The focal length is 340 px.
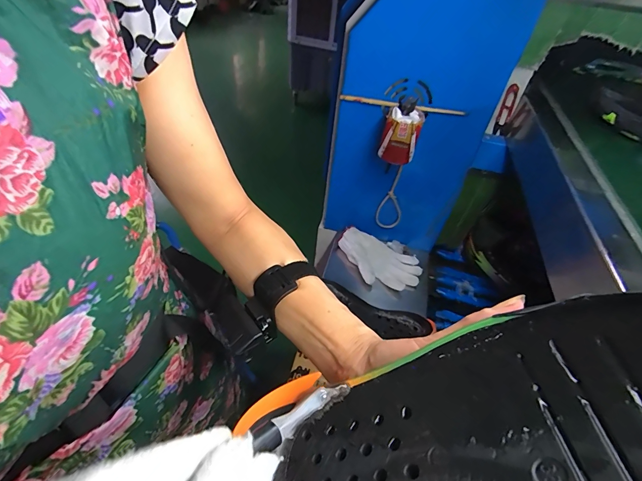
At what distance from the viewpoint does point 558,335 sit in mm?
174

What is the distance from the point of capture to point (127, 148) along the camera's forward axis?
194 millimetres

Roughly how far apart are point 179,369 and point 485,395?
292 mm

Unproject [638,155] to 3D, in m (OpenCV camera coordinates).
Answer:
(0.480, -0.127, 0.526)

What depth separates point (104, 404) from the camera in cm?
28.4

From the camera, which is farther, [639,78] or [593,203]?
[639,78]

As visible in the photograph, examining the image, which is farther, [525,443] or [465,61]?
[465,61]

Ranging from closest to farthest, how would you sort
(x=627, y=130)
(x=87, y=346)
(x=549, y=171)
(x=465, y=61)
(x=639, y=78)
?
(x=87, y=346), (x=549, y=171), (x=627, y=130), (x=465, y=61), (x=639, y=78)

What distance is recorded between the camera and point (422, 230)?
0.838m

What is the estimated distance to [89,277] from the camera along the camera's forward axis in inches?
7.01

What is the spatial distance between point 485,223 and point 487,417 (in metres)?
0.713

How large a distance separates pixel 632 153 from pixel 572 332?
0.531 meters

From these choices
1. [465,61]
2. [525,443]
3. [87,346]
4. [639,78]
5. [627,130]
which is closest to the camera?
[525,443]

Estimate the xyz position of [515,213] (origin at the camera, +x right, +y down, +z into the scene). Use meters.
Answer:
(0.424, -0.056, 0.748)

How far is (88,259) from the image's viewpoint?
0.570 ft

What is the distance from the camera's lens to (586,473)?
137mm

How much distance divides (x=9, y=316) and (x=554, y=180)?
0.540 m

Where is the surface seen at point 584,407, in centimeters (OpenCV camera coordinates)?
(12.0, 7.6, 15.3)

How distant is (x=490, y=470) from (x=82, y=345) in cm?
22.6

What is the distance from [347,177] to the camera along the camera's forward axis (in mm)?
807

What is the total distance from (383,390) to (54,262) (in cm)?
19.5

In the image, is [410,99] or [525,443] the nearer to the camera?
[525,443]

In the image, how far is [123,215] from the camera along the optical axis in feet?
0.637
